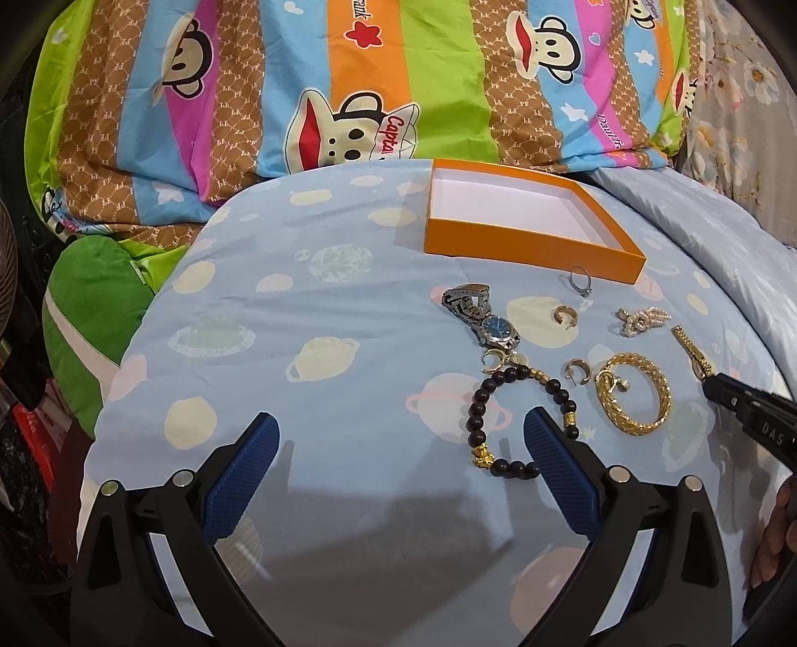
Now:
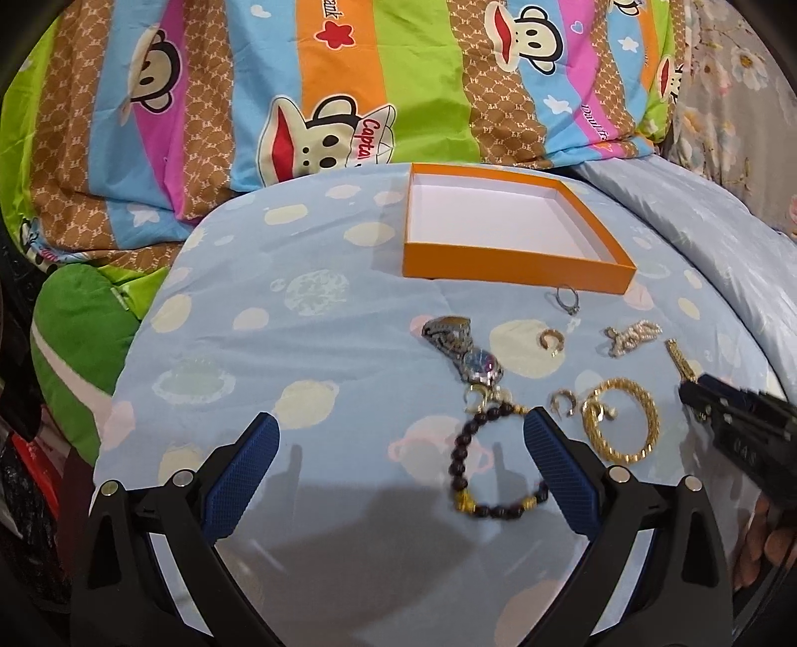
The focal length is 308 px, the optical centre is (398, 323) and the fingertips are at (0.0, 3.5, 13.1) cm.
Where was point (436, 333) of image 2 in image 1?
[455, 300]
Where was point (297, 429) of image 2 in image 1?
[315, 381]
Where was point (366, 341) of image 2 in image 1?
[388, 305]
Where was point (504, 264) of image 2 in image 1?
[521, 244]
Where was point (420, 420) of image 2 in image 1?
[439, 376]
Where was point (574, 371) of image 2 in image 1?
[587, 345]
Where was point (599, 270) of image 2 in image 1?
[612, 258]
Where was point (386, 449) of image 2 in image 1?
[404, 401]
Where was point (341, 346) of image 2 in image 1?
[363, 308]
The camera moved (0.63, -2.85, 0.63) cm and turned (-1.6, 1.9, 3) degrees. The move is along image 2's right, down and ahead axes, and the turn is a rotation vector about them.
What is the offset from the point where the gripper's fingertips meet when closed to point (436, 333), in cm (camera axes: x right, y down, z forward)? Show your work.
In image 1: (455, 300)
Lens distortion: small
With the camera's turn undone = (455, 300) rotated by (1.6, -1.9, -3) degrees = (443, 289)
Parallax in y = 289 - 333 = -44 px
Pixels from centre = 289 - 323 = -34 px
Depth = (focal length * move down - pixels from centre * move ahead) / parallax = (308 * (-2.85) - (-34) * 0.63) / (-44) = (-877.8 - (-21.42)) / (-44) = -856.38 / (-44) = 19.5 cm
Right of the camera = (x - centre x) * depth / focal length = (436 - 398) * 19.5 / 308 = 2.4 cm
Down from the camera = (y - centre y) * depth / focal length = (333 - 323) * 19.5 / 308 = 0.6 cm
Offset = (right, down, depth) - fingertips = (2.4, 0.6, 19.5) - (0.0, 3.5, 13.1) = (2.4, -2.9, 6.4) cm
Would closing now pinch that exact spot? no
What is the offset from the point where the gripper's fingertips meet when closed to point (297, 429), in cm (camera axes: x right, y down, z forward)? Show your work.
In image 1: (315, 381)
Lens distortion: too large to triangulate
Depth ~ 15.3 cm
Right of the camera ~ -5.5 cm
Down from the camera ~ 5.7 cm
Offset = (right, down, depth) - fingertips = (-5.5, 5.7, 15.3) - (0.0, 3.5, 13.1) = (-5.5, 2.2, 2.2) cm
Would closing now pinch that exact spot? no
